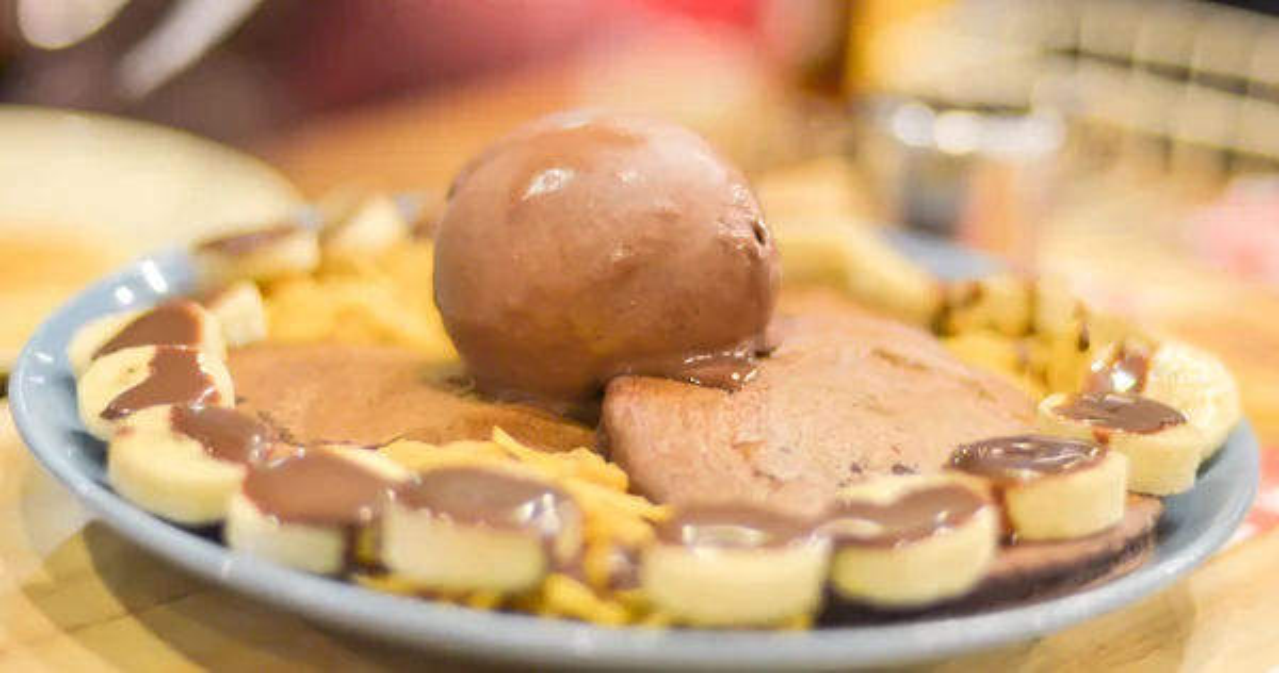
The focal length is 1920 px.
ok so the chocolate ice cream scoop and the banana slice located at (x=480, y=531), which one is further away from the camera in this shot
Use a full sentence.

Seen from the camera, of the chocolate ice cream scoop and the banana slice located at (x=480, y=531) the further one is the chocolate ice cream scoop.

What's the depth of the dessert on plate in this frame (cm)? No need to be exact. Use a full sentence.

The camera is separated from the dessert on plate by 36 cm.

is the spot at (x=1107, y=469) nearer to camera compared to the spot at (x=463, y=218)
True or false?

True.

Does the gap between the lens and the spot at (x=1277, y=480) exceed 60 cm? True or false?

False.

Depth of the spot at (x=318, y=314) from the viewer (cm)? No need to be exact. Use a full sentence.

The camera's distance to the spot at (x=318, y=314) comes out to 43 cm.

